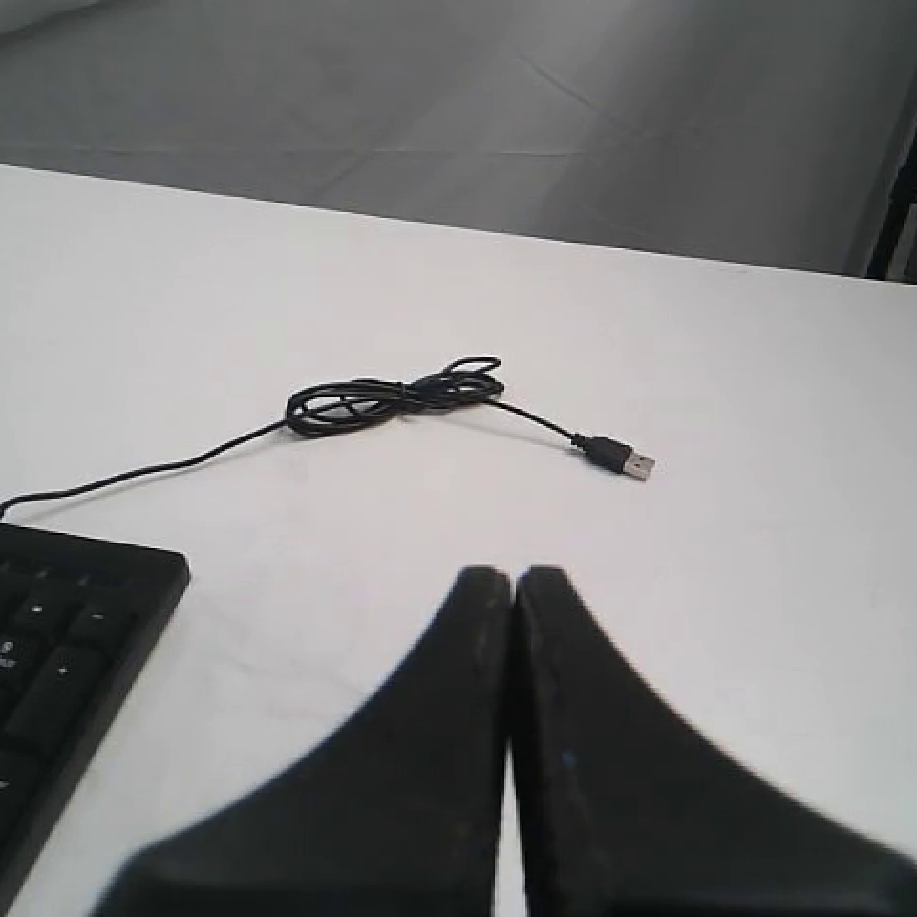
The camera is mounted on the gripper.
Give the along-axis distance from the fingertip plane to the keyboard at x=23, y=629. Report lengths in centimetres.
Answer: 14.9
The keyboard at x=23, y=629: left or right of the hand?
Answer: left
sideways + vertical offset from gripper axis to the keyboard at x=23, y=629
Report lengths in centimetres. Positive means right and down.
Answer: (-14.4, 8.6)
